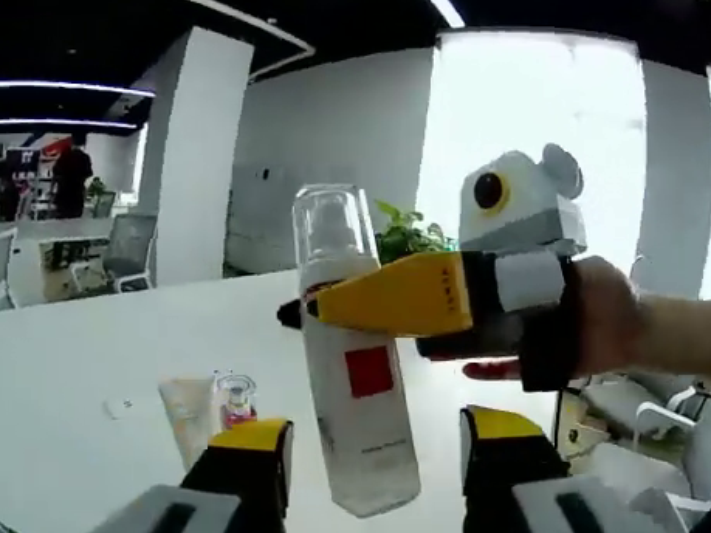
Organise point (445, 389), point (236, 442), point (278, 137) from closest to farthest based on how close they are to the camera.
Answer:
point (236, 442), point (445, 389), point (278, 137)

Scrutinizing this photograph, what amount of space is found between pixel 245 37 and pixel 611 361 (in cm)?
379.5

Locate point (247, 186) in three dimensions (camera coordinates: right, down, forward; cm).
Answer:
(-127.3, -93.0, 360.5)

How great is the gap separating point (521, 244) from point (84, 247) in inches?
141.49

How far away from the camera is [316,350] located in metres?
0.097

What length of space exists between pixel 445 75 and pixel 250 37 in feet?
6.810

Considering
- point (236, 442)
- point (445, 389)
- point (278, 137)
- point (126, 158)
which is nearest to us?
point (236, 442)

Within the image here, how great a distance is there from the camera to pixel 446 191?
98.06 inches

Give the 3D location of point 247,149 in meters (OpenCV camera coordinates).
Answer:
(-1.317, -1.410, 3.627)

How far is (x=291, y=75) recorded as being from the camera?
3.200 m

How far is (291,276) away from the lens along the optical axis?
139.3cm

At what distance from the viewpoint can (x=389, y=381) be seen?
0.321ft

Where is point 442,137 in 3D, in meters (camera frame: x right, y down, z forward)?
(0.705, -1.055, 2.455)

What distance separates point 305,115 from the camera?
3.108m

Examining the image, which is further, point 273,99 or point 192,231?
point 273,99

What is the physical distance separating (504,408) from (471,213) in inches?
21.92

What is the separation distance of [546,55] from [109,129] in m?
7.147

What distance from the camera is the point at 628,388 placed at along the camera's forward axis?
1220 mm

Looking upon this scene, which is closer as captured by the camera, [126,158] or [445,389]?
[445,389]

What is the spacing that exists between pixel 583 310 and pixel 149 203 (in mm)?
3148

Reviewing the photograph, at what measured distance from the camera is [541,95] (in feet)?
6.316

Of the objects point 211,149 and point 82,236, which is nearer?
point 82,236

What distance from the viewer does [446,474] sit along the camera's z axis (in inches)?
15.70
